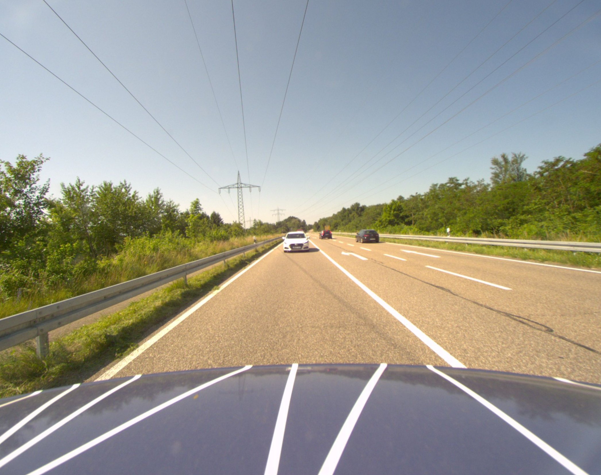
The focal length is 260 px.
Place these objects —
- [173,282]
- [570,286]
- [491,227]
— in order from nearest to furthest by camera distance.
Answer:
[173,282]
[570,286]
[491,227]

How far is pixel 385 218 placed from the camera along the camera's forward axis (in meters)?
45.3

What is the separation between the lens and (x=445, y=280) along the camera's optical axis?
8.11 m

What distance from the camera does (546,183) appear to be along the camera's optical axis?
21577mm

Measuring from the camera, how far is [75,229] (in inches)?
878

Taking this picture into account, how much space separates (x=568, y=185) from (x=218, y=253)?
24784 mm

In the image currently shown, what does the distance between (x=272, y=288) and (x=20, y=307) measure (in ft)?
19.2

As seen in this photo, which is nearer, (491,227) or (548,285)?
(548,285)

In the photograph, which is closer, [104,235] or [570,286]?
[570,286]

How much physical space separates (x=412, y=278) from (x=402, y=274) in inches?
32.4

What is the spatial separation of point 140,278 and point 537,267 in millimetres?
14808

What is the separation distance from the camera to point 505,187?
992 inches

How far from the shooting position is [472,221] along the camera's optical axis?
23.5m

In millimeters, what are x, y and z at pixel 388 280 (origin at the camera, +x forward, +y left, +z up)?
(8327, -2772, -1332)

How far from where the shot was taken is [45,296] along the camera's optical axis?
22.5ft

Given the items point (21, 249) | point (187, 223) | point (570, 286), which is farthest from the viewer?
point (187, 223)

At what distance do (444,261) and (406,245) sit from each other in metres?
10.2

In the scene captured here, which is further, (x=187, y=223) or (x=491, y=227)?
(x=187, y=223)

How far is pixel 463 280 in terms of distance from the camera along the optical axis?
7.79 metres

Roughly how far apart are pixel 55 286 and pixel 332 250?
51.5 ft

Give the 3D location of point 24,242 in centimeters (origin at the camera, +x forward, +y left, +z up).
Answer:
(926, 994, -20)

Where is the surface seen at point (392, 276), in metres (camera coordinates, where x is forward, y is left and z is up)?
(8.78, -3.04, -1.30)

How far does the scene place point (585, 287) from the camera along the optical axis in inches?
257
